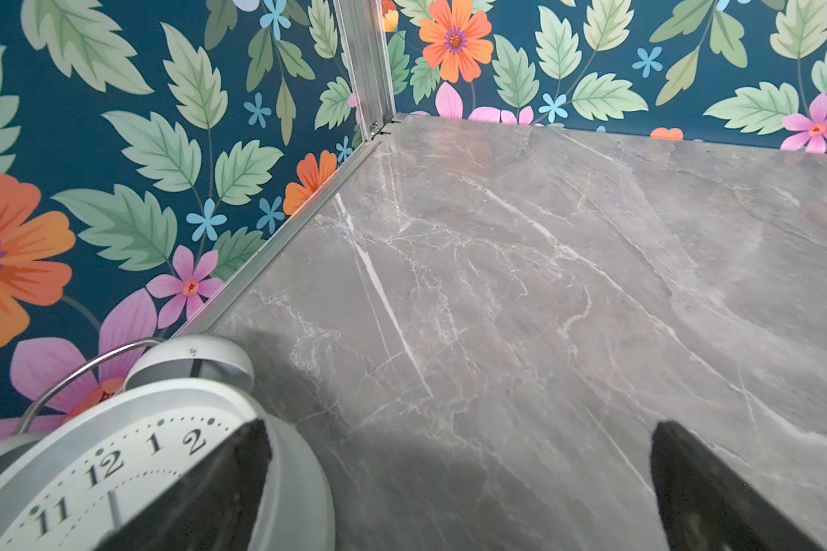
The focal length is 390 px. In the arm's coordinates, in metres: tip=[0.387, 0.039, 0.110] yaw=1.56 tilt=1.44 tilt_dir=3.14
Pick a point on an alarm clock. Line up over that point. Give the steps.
Alarm clock: at (69, 488)
Going straight down, the gripper lands: below the picture
Offset right in the picture: about -0.132 m
Offset up in the picture: about 0.013 m
Picture right, in the arm's axes = (cos(yaw), sin(yaw)) = (cos(1.56), sin(1.56)) = (0.011, 1.000)
Picture up, in the arm's axes = (-sin(yaw), cos(yaw)) = (-1.000, 0.011)
Move = offset right * picture right + offset up * picture up = -0.132 * (0.011, 1.000) + 0.013 * (-1.000, 0.011) = (-0.014, -0.132) m
New position = tip + move = (0.387, 0.039) + (-0.014, -0.132) = (0.373, -0.093) m
Length of the move = sqrt((-0.014)^2 + (-0.132)^2) = 0.133 m
Lined up already (within 0.02 m)? 0.133 >= 0.02, so no
